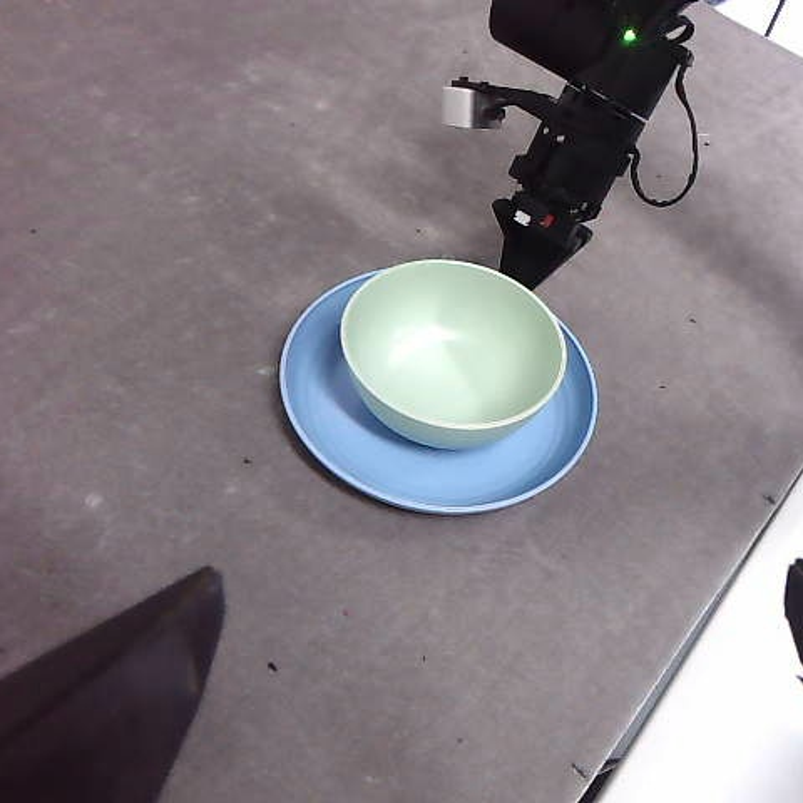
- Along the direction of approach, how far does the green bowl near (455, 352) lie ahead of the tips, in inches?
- Approximately 15.5 inches.
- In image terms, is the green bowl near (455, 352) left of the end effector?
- Yes.
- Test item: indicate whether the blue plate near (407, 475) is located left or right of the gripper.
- Left.
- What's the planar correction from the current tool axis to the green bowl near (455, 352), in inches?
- Left 1.4 inches / down 3.1 inches.
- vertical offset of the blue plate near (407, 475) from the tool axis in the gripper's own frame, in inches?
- Down 5.1 inches.
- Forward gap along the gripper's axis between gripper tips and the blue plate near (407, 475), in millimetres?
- Approximately 304 millimetres.
